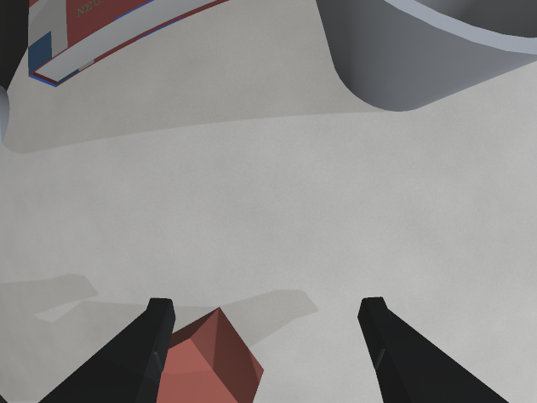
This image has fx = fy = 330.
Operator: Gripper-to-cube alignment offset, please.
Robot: 1.9 cm to the left and 1.1 cm down should do it.
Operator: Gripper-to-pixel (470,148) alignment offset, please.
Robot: 8.2 cm to the right and 4.9 cm up should do it.
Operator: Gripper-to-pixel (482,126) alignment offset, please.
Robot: 8.8 cm to the right and 5.8 cm up should do it.
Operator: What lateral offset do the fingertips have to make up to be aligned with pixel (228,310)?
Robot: Maybe 1.5 cm to the left.
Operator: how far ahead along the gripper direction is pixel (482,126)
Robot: Estimated 3.2 cm.
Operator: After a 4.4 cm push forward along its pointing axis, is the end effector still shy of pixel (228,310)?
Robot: Nope.
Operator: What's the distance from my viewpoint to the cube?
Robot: It's 9.7 cm away.
